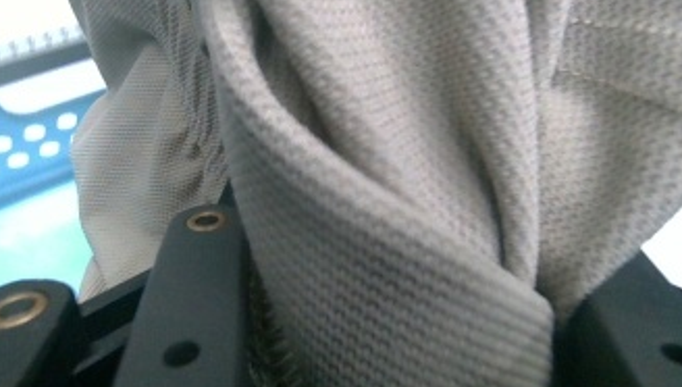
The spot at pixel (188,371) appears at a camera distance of 0.05 meters.
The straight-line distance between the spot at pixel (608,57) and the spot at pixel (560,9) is 0.01 meters.
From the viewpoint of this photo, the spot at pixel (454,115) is 0.06 meters away.
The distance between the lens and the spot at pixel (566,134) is 0.06 meters.
